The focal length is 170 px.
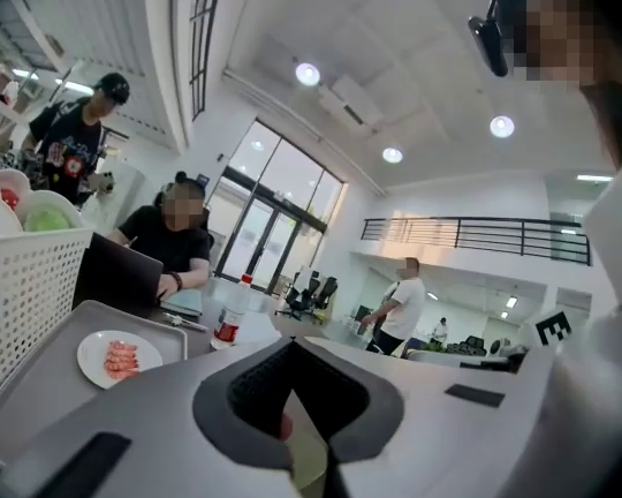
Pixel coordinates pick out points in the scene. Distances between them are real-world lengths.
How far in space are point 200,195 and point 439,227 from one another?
16.725 feet

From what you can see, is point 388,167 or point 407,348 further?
point 388,167

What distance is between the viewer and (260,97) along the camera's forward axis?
3.54m

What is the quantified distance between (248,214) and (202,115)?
2749mm

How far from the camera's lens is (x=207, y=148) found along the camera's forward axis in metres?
3.27

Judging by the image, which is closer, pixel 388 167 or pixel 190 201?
pixel 190 201

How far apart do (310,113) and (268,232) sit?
355.5 centimetres

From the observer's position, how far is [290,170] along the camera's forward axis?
4.78 metres

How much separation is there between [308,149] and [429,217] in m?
3.95

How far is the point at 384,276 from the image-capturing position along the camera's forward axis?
6.00 m

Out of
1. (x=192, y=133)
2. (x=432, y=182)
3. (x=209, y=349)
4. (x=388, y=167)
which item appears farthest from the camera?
(x=388, y=167)

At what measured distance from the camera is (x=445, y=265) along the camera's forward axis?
3.50 meters

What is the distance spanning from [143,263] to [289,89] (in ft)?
18.43

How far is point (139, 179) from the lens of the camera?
2.38m

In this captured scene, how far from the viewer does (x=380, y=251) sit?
195.87 inches

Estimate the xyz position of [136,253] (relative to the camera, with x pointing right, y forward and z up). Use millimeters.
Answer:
(-377, 272, -7)

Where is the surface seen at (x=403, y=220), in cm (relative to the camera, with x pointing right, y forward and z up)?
(278.3, 496.5, 84.3)

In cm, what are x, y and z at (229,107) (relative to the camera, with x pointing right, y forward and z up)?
(-194.5, 339.8, 359.1)

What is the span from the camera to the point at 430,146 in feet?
13.91

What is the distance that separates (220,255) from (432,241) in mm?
5338

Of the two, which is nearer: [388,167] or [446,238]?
[446,238]

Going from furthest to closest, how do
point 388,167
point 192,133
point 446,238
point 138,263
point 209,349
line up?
point 388,167, point 446,238, point 192,133, point 209,349, point 138,263

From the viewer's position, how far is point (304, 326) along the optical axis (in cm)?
94.2
